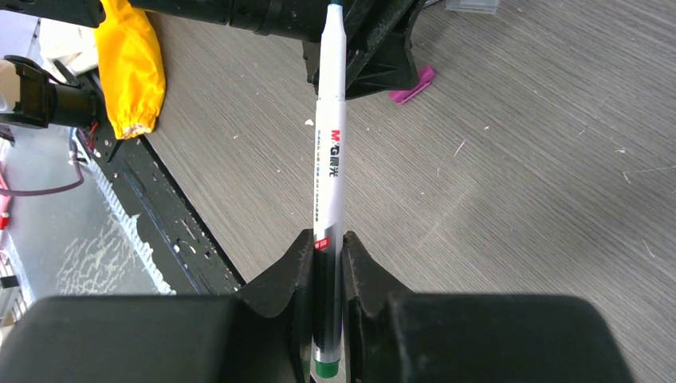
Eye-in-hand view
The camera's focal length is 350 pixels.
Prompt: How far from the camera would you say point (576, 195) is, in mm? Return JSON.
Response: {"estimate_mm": 242}

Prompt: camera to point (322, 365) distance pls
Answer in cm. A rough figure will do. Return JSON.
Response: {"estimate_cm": 12}

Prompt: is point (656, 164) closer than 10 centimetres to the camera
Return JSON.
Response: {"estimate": false}

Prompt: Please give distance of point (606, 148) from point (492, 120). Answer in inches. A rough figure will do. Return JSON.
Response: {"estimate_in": 3}

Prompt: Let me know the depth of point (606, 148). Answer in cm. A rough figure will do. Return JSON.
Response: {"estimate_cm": 23}

